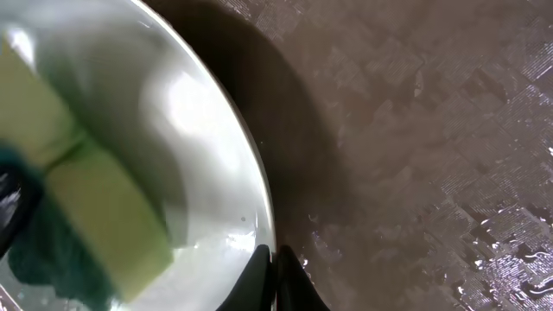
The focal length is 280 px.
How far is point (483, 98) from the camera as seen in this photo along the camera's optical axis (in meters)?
0.082

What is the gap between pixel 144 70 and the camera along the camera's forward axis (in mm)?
112

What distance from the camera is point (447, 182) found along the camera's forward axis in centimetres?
9.1

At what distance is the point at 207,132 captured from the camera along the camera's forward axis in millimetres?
111

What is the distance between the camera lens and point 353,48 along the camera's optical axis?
0.090 meters

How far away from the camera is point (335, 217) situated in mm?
106

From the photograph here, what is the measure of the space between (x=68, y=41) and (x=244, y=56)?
7.6 centimetres

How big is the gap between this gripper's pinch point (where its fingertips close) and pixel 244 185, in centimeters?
3.0

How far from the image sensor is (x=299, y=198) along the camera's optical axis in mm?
109

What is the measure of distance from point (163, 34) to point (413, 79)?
89 mm

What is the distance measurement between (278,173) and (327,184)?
19 millimetres

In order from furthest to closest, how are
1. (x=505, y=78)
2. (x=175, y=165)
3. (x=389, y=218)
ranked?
(x=175, y=165) > (x=389, y=218) > (x=505, y=78)

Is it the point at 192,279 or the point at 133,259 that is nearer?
the point at 133,259

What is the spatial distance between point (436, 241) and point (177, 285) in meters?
0.115

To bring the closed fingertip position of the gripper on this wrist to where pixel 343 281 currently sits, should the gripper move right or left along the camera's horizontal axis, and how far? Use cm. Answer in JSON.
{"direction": "right", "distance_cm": 2.8}

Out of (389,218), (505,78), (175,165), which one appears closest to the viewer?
(505,78)

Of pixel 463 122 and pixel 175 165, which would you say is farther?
pixel 175 165

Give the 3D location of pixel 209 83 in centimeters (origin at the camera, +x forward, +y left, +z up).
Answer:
(10.5, 2.4, 2.7)

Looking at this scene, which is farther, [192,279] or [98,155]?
[192,279]

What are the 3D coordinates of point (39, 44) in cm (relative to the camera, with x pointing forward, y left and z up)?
(11.6, 9.8, 4.6)

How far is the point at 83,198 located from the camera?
0.334ft

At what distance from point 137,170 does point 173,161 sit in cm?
2.0

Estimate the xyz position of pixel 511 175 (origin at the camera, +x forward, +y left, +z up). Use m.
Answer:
(0.085, -0.073, -0.007)

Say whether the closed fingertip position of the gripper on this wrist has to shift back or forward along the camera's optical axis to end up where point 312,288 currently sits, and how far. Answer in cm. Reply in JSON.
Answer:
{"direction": "back", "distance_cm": 3.0}

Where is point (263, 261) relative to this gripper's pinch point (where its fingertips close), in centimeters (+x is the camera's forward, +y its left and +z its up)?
(-1.6, 0.3, 0.5)

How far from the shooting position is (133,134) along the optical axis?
0.123 m
